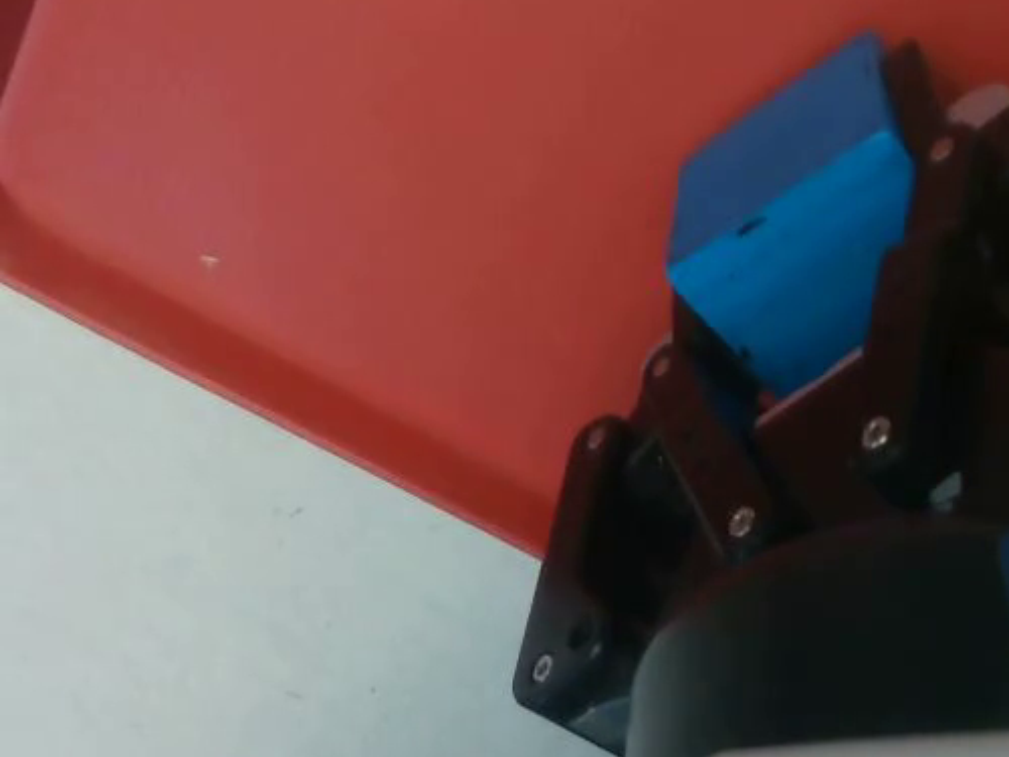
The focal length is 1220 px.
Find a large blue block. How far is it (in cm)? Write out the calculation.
Pixel: (792, 204)
Edge pixels: (694, 309), (906, 155)
Size in the image = √((906 − 694)² + (309 − 155)²) = 262 px
Physical size ≈ 4.8 cm
Distance from the camera = focal length × physical size ÷ size in the image = 1220 × 4.8 ÷ 262 = 22.4 cm
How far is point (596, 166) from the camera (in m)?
0.278
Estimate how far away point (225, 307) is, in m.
0.304
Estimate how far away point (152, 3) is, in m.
0.264
